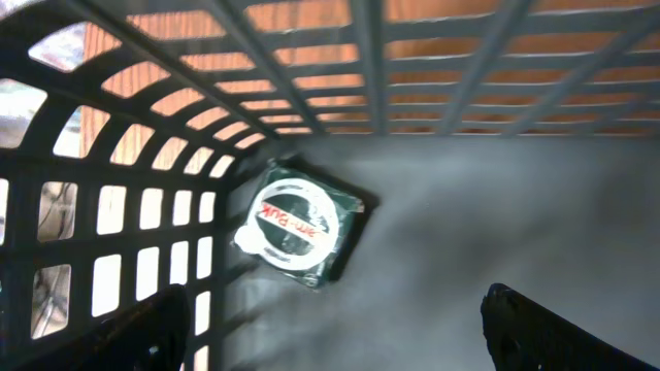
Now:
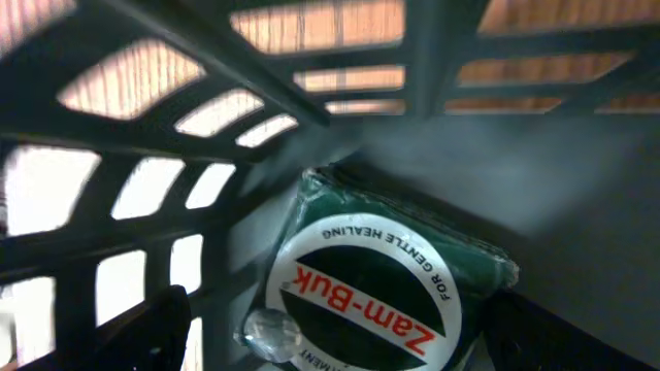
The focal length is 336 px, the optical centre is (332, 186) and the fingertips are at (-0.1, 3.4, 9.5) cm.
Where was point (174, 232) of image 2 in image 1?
[203, 187]
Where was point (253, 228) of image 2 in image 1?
[240, 194]
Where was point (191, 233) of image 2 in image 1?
[211, 190]
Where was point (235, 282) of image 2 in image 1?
[230, 223]
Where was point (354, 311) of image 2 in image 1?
[290, 226]
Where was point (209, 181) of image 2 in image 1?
[222, 164]
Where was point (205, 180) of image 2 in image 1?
[220, 163]
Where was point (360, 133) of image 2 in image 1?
[296, 145]
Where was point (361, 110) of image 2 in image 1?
[292, 132]
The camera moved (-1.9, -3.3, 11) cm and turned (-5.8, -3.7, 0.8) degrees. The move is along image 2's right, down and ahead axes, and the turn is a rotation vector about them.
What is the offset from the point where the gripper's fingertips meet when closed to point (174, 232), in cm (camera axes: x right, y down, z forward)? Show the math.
In image 1: (203, 187)
Lens distortion: small
With the camera's turn undone = (203, 187) rotated by (5.8, 3.7, -0.8) degrees = (227, 155)
Parallax in y = 155 - 232 = -77 px
Pixels from centre = 155 - 186 = -31 px
Depth = (focal length * move down - pixels from centre * move ahead) / parallax = (336 * (-3.3) - (-31) * 11) / (-77) = (-1108.8 - (-341)) / (-77) = -767.8 / (-77) = 10.0 cm
Right of the camera = (x - centre x) * depth / focal length = (174 - 332) * 10.0 / 336 = -4.7 cm
Down from the camera = (y - centre y) * depth / focal length = (232 - 186) * 10.0 / 336 = 1.4 cm
From the fingertips = (right, down, depth) - fingertips = (-4.7, 1.4, 10.0) - (-0.1, 3.4, 9.5) = (-4.6, -2.0, 0.5) cm
If I closed now, would that point be between the fingertips? maybe
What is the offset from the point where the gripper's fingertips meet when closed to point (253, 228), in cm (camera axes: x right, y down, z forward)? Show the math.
In image 1: (240, 194)
Lens distortion: small
With the camera's turn undone = (240, 194) rotated by (5.8, 3.7, -0.8) degrees = (263, 161)
Parallax in y = 161 - 228 = -67 px
Pixels from centre = 161 - 186 = -25 px
Depth = (focal length * move down - pixels from centre * move ahead) / parallax = (336 * (-3.3) - (-25) * 11) / (-67) = (-1108.8 - (-275)) / (-67) = -833.8 / (-67) = 12.4 cm
Right of the camera = (x - centre x) * depth / focal length = (253 - 332) * 12.4 / 336 = -2.9 cm
Down from the camera = (y - centre y) * depth / focal length = (228 - 186) * 12.4 / 336 = 1.6 cm
From the fingertips = (right, down, depth) - fingertips = (-2.9, 1.6, 12.4) - (-0.1, 3.4, 9.5) = (-2.8, -1.8, 2.9) cm
If I closed now, would that point be between the fingertips? no
